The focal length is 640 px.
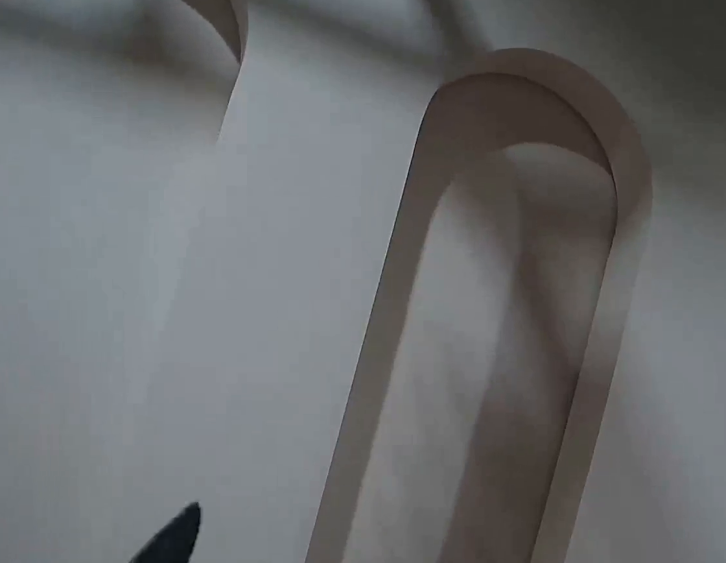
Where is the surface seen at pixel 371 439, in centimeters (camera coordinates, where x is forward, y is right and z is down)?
(182.9, 2.2, 45.4)

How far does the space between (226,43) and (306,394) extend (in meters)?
1.012

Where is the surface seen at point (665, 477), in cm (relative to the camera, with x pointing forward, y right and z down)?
(186.6, 96.2, 59.3)

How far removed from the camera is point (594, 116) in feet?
6.823

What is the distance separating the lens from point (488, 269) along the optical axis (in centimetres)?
198.9

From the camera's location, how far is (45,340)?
64.49 inches

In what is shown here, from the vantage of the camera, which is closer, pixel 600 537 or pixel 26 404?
pixel 26 404

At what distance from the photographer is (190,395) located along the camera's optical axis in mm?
1539

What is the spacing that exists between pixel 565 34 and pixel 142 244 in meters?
1.370

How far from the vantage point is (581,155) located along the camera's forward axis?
211.8cm

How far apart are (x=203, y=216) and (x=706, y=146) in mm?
1604

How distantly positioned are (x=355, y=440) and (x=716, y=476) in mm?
1213

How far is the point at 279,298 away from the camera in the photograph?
162.0 cm

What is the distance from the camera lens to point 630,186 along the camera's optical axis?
206.7 centimetres

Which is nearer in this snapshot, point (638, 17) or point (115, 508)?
point (115, 508)

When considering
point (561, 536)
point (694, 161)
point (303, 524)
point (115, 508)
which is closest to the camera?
point (115, 508)

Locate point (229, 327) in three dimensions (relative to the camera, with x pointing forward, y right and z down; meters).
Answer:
(1.581, -0.333, 0.103)

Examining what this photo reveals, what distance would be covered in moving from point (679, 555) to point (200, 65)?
208.7cm

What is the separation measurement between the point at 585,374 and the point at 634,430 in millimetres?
235

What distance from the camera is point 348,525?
1.781m

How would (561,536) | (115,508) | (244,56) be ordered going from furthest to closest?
1. (561,536)
2. (244,56)
3. (115,508)

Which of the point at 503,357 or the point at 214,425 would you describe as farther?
the point at 503,357

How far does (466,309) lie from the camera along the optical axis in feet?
6.419
